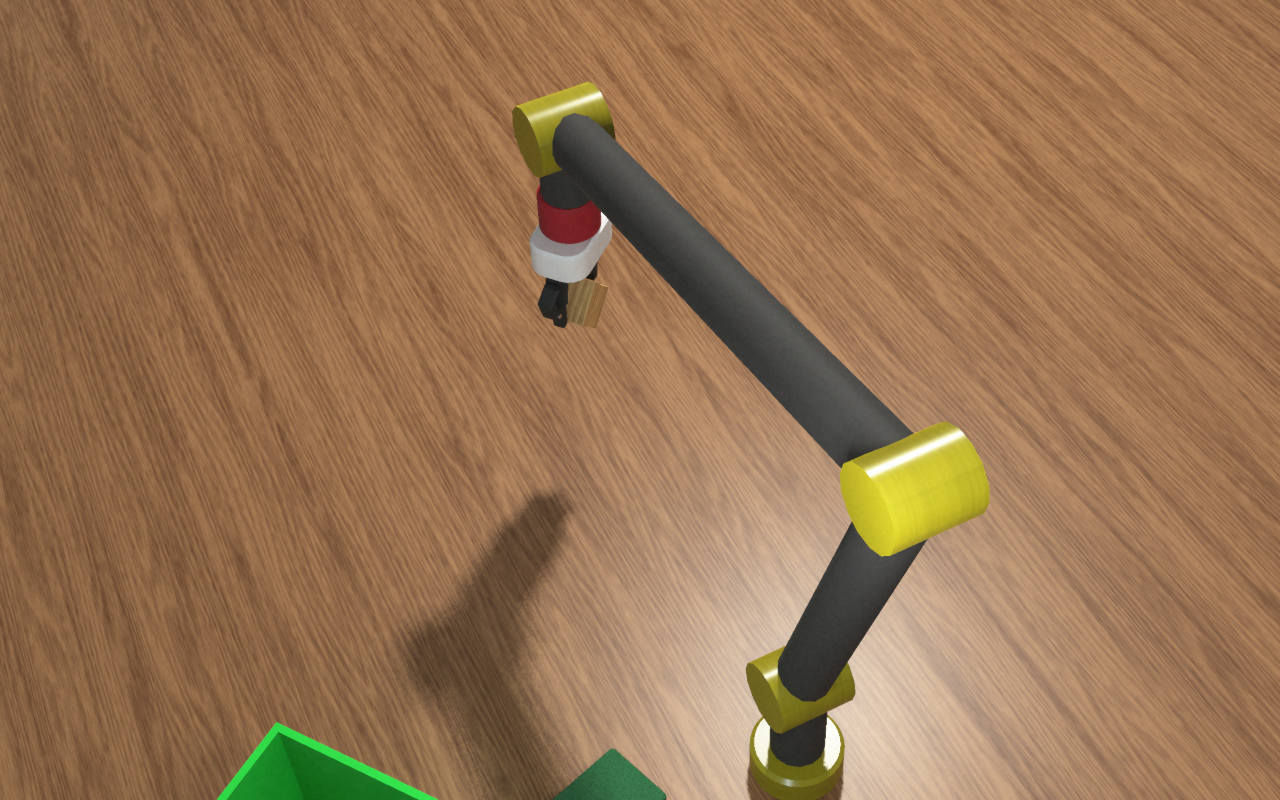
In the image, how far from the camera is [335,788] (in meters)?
1.408

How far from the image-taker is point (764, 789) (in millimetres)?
1453

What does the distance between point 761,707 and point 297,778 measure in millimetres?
409

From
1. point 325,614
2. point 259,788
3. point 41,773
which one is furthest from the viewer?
point 325,614

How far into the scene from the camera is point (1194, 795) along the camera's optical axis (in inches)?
56.56

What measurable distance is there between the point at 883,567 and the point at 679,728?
1.574 feet

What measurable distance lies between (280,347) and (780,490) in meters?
0.596

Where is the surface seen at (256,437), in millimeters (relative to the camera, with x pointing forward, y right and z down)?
(1772, -411, 40)

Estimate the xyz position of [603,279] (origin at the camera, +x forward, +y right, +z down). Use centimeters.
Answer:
(191.6, -4.2, -14.0)

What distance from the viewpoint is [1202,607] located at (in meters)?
1.569

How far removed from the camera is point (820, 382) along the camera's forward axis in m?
1.083

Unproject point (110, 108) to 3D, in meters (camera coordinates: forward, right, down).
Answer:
(2.183, -0.699, -0.385)

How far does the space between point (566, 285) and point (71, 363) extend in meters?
0.669

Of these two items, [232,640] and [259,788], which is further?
[232,640]

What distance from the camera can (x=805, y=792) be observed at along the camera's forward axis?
56.37 inches

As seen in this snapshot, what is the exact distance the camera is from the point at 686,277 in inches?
47.61

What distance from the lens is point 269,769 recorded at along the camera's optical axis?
1.389 meters

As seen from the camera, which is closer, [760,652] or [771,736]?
[771,736]

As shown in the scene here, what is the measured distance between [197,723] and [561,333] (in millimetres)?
592

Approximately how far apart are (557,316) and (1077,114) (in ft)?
2.909

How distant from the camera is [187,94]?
219.6cm

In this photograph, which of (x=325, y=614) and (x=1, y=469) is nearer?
(x=325, y=614)

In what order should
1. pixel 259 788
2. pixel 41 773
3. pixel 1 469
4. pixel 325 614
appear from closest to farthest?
pixel 259 788
pixel 41 773
pixel 325 614
pixel 1 469
